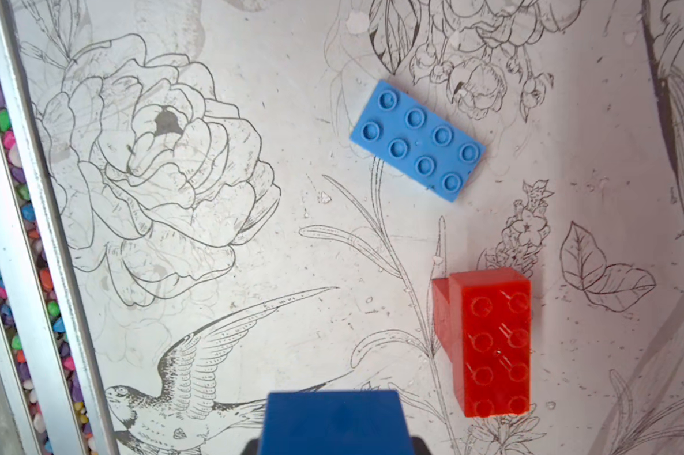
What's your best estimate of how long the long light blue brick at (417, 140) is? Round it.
Roughly 6 cm.
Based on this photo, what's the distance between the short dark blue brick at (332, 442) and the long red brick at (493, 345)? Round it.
Roughly 12 cm.
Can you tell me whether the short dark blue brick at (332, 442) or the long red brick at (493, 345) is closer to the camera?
The short dark blue brick.
